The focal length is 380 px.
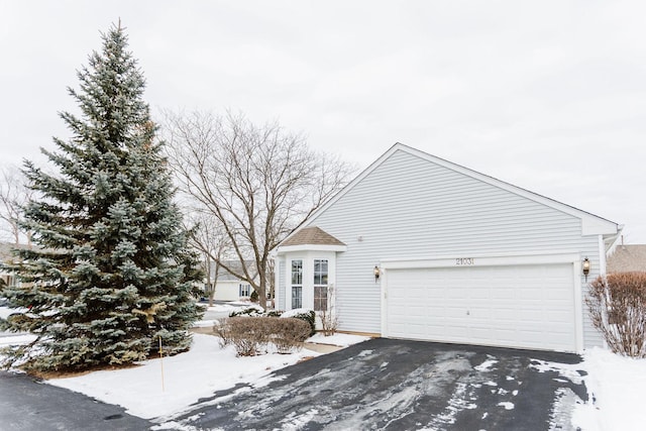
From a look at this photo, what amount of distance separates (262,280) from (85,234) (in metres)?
11.0

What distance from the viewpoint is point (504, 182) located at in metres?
10.5

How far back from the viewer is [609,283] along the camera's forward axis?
852 cm

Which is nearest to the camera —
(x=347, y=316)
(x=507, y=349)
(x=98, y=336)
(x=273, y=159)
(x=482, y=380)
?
(x=482, y=380)

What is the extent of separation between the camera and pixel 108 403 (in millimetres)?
6137

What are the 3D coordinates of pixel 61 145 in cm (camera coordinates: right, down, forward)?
(-602, -160, 880)

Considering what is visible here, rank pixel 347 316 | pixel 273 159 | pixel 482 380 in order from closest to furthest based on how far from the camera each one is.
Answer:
1. pixel 482 380
2. pixel 347 316
3. pixel 273 159

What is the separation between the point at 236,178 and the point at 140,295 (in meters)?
10.1

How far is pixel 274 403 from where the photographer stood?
589cm

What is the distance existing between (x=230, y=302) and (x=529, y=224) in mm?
38428

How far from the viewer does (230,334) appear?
29.6 ft

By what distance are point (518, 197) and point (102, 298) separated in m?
10.5

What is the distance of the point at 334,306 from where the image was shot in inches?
505

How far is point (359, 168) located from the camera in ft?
72.0

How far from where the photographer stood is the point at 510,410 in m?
5.40

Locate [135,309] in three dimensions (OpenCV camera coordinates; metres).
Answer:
(-4.15, 2.08, 8.50)

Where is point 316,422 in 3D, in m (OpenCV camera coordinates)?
(-0.09, 2.73, 5.06)

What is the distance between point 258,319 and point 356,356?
8.21 ft

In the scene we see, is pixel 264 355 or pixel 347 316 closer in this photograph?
pixel 264 355

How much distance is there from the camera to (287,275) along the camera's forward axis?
13.2 m

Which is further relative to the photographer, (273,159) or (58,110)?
(273,159)

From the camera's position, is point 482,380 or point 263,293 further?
point 263,293

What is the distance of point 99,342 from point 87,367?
0.64 metres
